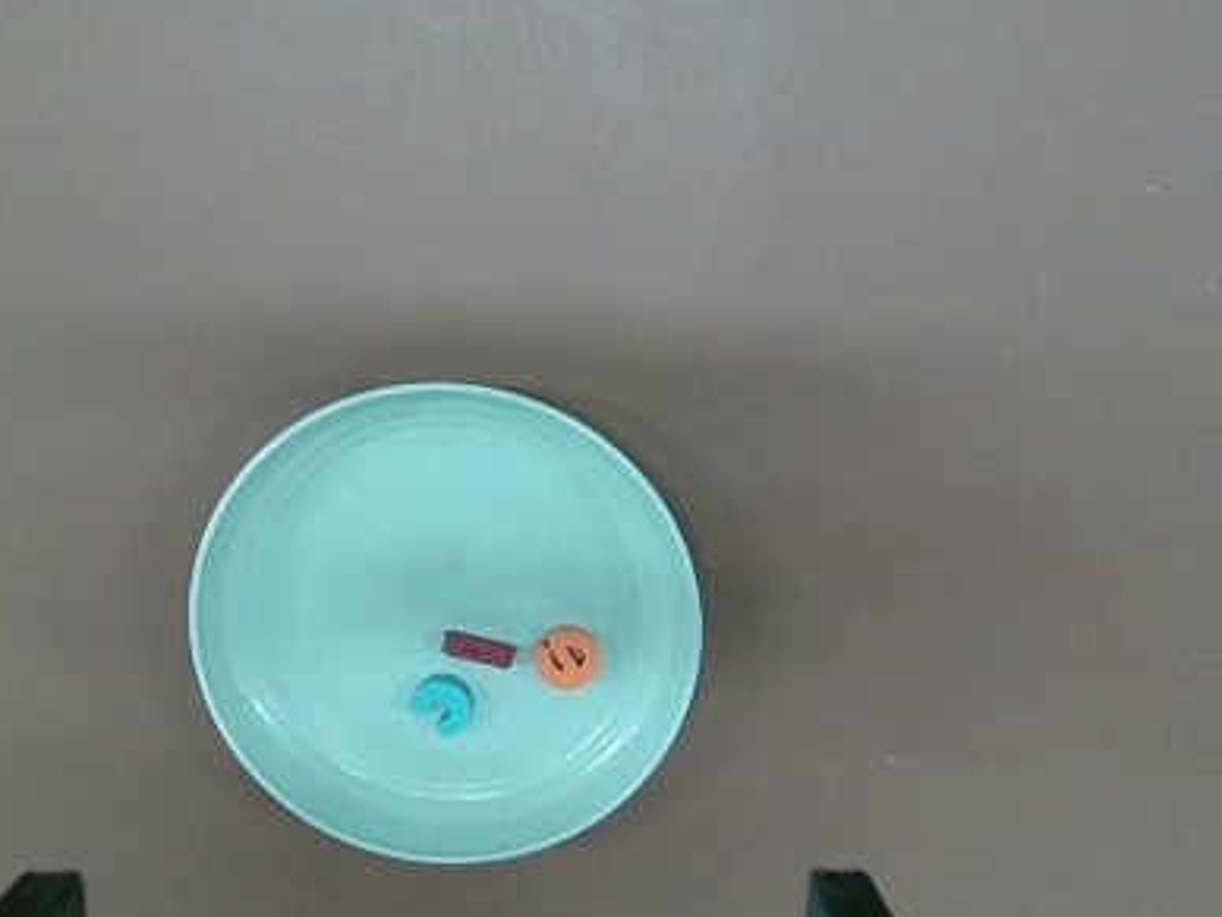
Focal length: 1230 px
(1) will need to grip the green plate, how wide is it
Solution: About 196 millimeters, judging by the image.
